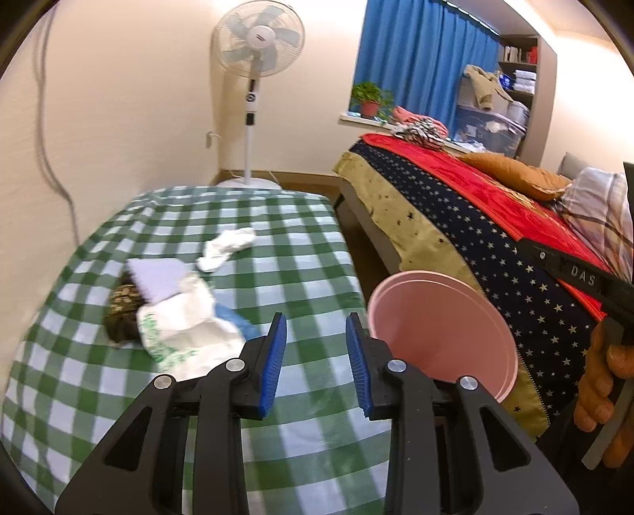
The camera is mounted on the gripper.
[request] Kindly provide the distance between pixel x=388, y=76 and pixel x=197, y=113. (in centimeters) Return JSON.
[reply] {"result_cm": 174.9}
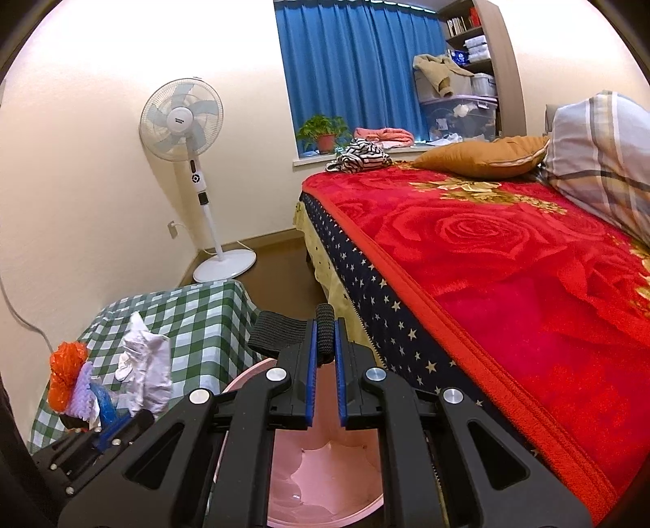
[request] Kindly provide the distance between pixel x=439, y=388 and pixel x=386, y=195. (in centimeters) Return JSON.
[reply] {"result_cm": 41.3}
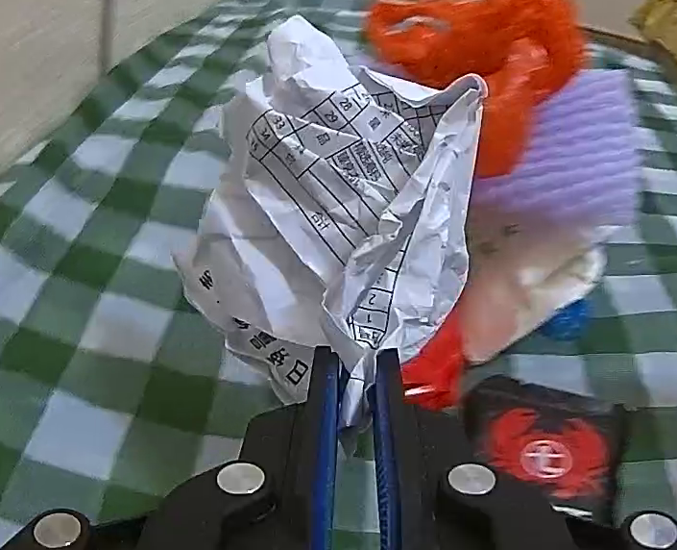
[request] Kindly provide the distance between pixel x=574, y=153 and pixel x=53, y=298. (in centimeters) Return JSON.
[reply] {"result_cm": 22.7}
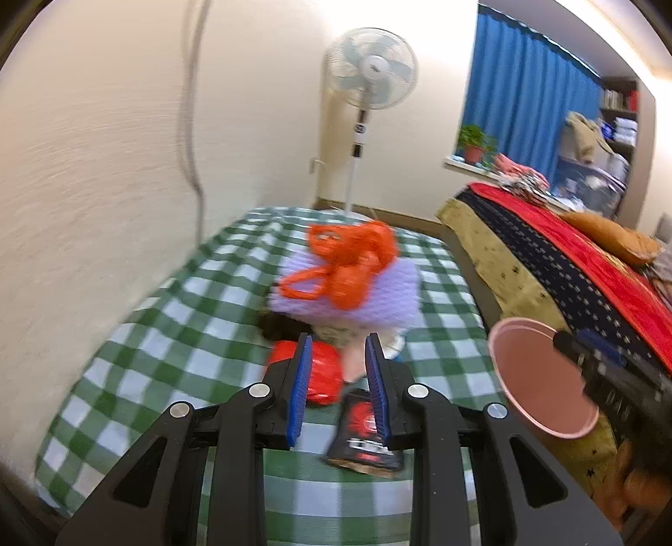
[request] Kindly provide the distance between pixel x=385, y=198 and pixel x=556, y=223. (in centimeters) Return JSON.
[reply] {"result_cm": 110.6}
